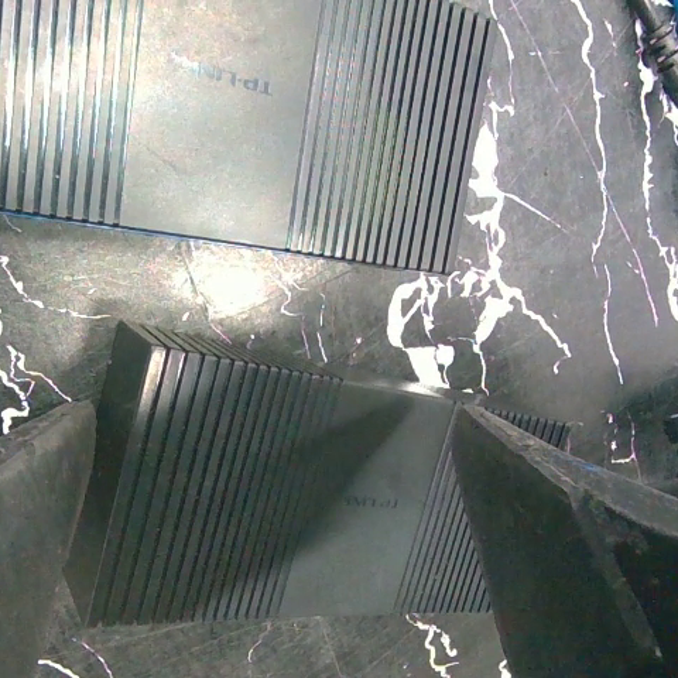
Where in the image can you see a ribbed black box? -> (257, 523)
